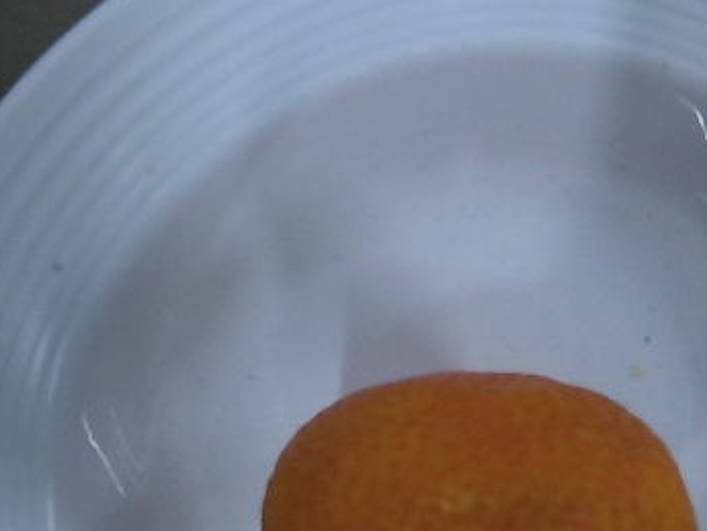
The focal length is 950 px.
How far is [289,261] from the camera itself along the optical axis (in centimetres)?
17.9

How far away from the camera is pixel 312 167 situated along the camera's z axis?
0.167 m

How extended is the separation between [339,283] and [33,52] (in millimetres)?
71

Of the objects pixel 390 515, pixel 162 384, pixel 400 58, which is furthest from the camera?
pixel 162 384

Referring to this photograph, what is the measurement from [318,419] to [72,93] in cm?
6.5

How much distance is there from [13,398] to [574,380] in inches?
4.31

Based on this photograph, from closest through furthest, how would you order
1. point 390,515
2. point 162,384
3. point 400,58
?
point 390,515 < point 400,58 < point 162,384

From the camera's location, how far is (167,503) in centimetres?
18.5

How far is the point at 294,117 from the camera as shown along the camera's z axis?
158mm

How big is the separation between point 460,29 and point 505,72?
0.039ft

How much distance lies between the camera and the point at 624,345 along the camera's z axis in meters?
0.198

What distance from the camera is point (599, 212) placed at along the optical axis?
0.187 meters

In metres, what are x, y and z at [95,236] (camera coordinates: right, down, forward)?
(-0.042, -0.005, 0.157)

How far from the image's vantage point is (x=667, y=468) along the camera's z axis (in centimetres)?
14.4

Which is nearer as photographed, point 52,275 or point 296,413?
point 52,275

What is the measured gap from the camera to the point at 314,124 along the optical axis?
160mm

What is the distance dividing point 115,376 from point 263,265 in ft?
0.106

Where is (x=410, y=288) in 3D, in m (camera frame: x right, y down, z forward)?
(0.011, 0.004, 0.189)

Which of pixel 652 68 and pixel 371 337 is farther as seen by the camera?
pixel 371 337

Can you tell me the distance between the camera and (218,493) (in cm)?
19.1

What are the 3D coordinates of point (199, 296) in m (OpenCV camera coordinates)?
(-0.027, 0.005, 0.172)

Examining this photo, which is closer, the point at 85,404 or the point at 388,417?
the point at 388,417

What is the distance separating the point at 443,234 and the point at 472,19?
47 mm
